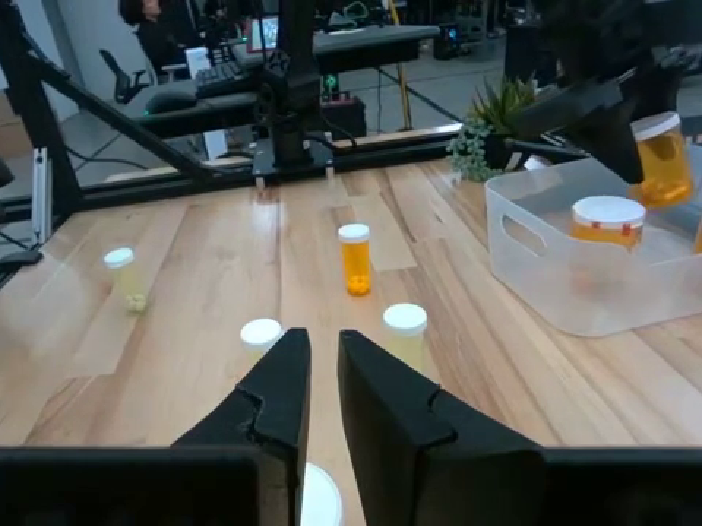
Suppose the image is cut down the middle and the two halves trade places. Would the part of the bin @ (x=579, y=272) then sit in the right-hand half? no
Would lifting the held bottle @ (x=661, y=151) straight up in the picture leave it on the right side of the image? yes
